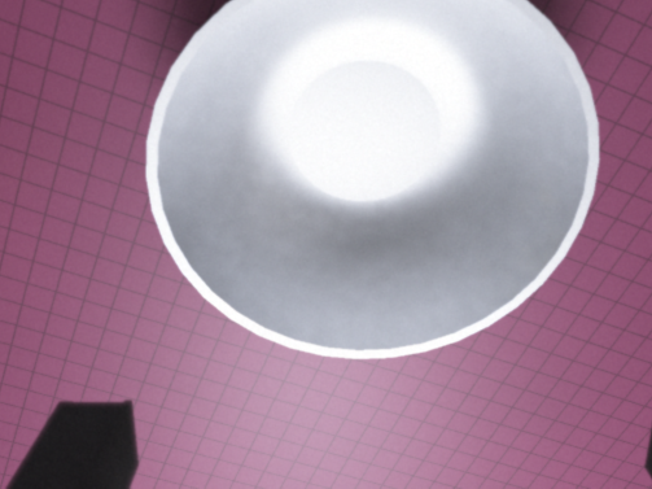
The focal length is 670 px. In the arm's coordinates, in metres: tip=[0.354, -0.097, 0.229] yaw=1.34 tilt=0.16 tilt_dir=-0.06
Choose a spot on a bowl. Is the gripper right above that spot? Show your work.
Bowl: at (372, 155)
Where the gripper would land: (351, 117)
Gap right in the picture ≈ 0.008 m
Gap up in the picture ≈ -0.015 m
Picture right, in the arm's axes = (cos(yaw), sin(yaw)) = (cos(1.34), sin(1.34)) = (0.229, 0.973)
Picture up, in the arm's axes = (-sin(yaw), cos(yaw)) = (-0.973, 0.229)
Move = gap right × picture right + gap up × picture up = 0.008 × (0.229, 0.973) + (-0.015) × (-0.973, 0.229) = (0.016, 0.004) m
New position = tip + move = (0.354, -0.097) + (0.016, 0.004) = (0.370, -0.093) m
Length of the move = √(0.016² + 0.004²) = 0.016 m
Lined up (within 0.02 m)? 0.016 < 0.02, so yes
